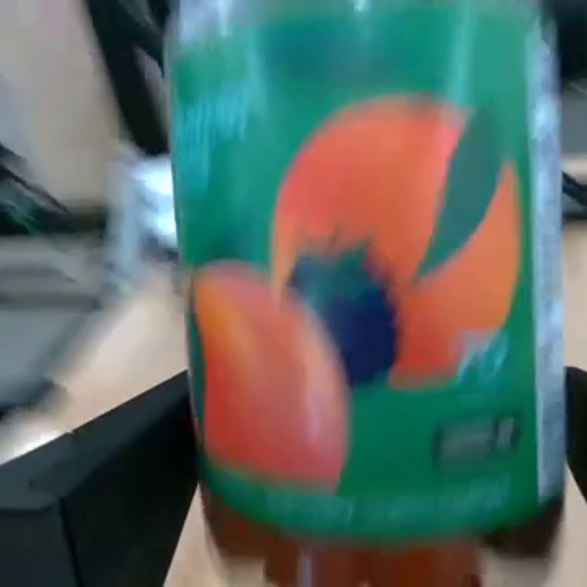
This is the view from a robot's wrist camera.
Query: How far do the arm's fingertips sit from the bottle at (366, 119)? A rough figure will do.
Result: 6cm
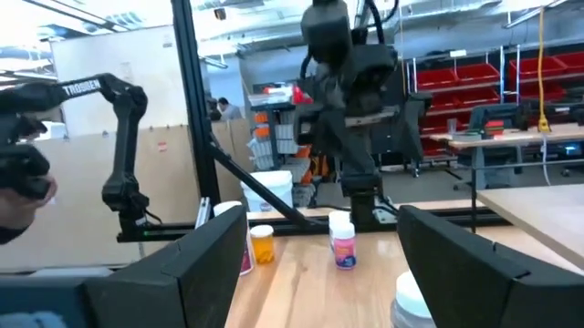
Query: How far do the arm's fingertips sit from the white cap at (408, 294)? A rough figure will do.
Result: 21cm
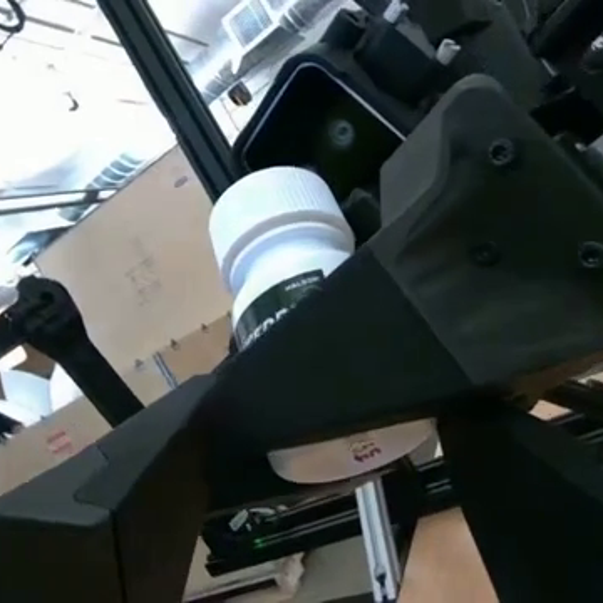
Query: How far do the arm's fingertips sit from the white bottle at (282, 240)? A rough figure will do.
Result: 4cm
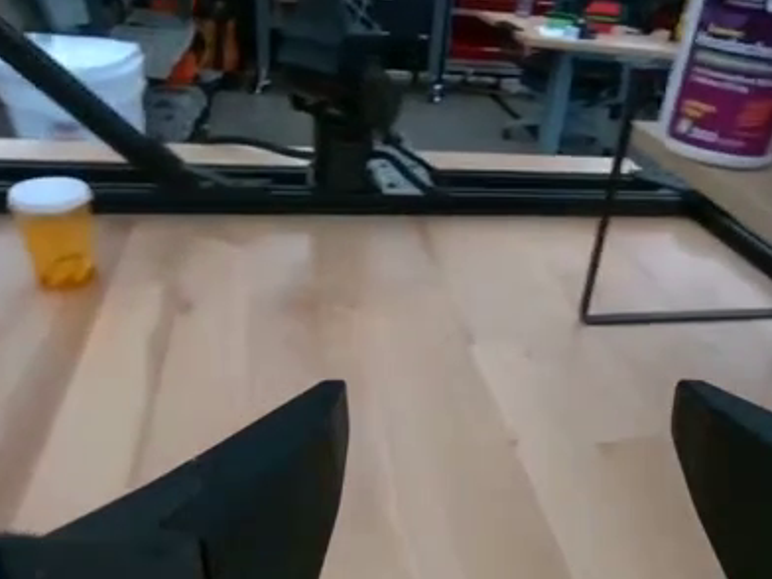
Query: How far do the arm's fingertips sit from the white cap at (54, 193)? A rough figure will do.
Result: 40cm
